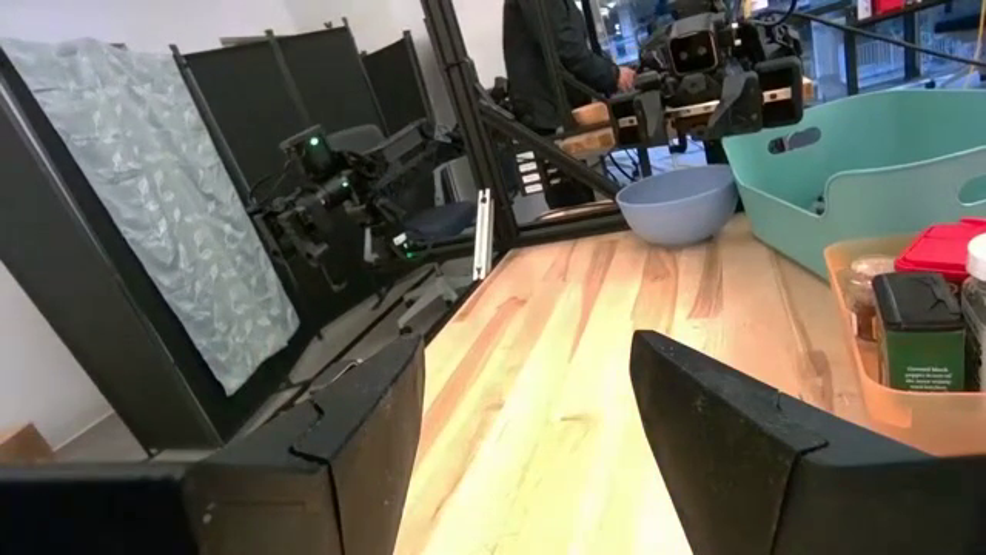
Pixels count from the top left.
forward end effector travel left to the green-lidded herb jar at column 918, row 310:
130 millimetres.
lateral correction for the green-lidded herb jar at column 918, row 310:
Right.
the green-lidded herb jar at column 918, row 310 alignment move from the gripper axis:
Right by 203 millimetres; down by 49 millimetres.
